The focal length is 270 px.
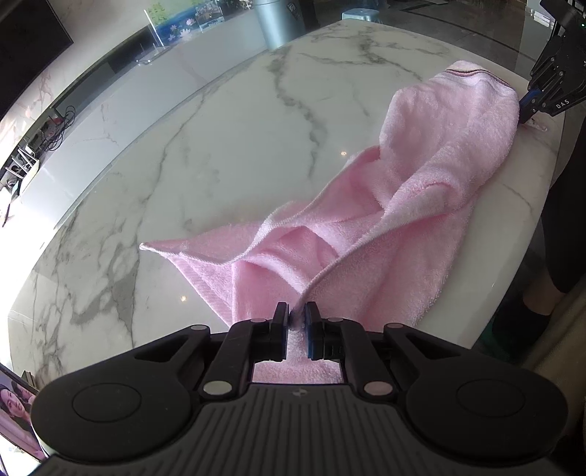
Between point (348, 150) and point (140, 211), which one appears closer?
point (348, 150)

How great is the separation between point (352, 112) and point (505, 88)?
0.798 ft

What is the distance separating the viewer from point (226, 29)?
111.6 cm

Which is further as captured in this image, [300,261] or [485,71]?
[485,71]

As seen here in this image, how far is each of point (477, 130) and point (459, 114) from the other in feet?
0.208

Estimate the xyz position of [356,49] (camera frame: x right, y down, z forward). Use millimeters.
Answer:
(116, -383, 431)

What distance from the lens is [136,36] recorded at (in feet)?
3.300

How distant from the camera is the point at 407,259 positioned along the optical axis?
0.668 feet

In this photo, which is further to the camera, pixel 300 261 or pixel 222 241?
pixel 222 241

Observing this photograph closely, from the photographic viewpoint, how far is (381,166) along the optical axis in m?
0.250

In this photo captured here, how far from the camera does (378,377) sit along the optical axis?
6.4 cm

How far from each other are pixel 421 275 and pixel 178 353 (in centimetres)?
18.9

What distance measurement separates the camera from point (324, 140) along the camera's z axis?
320mm

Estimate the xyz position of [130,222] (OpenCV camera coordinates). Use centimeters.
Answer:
(-23.8, -3.1, 33.4)

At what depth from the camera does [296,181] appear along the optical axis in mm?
298

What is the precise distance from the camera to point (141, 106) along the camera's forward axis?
111.3 centimetres

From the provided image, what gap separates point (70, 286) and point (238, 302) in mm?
317
